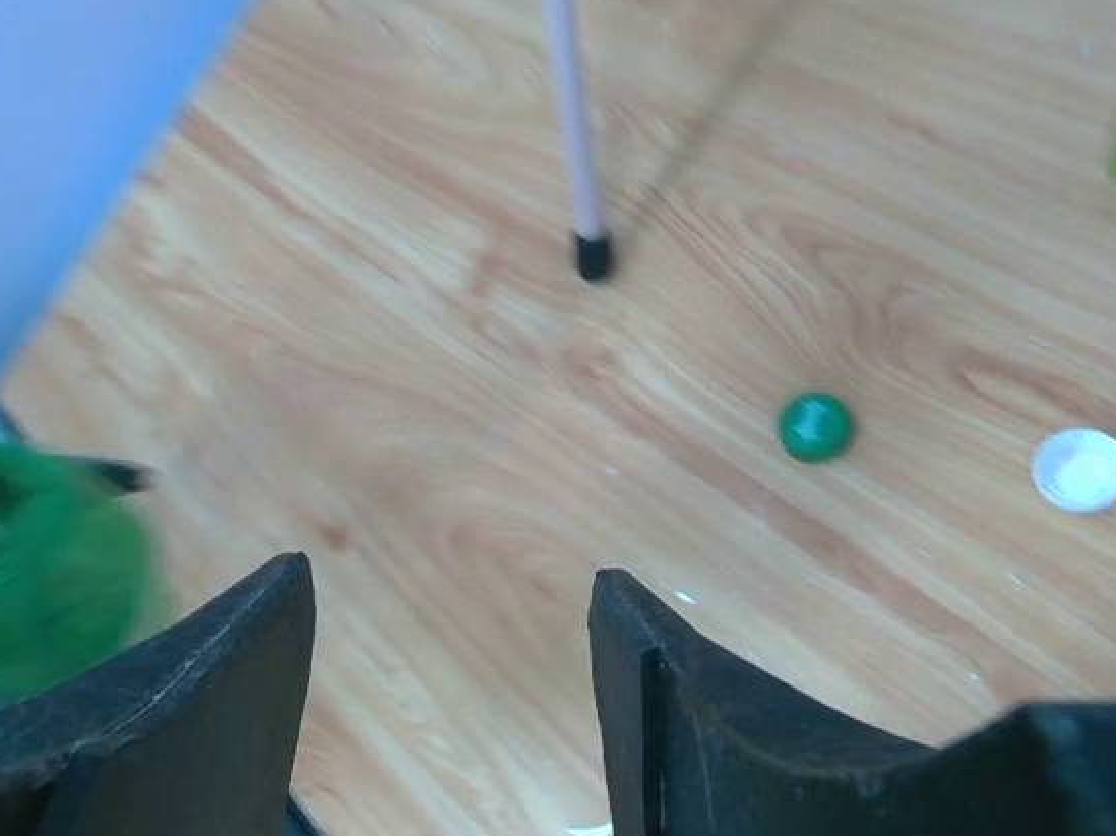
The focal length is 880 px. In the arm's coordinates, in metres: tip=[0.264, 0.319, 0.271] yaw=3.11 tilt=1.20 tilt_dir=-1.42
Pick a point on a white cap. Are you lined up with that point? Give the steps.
White cap: at (1082, 464)
Spot straight below the gripper: (743, 663)
Error right in the picture ≈ 0.133 m
Error up in the picture ≈ 0.066 m
Picture right, in the arm's axes = (cos(yaw), sin(yaw)) = (cos(3.11), sin(3.11)) = (-1.000, 0.032)
Picture up, in the arm's axes = (-sin(yaw), cos(yaw)) = (-0.032, -1.000)
Move = error right × picture right + error up × picture up = 0.133 × (-1.000, 0.032) + 0.066 × (-0.032, -1.000) = (-0.135, -0.062) m
Target = tip + move = (0.264, 0.319) + (-0.135, -0.062) = (0.129, 0.257) m
Length of the move = √((-0.135)² + (-0.062)²) = 0.149 m
Lined up (within 0.02 m)? 0.149 ≥ 0.02, so no
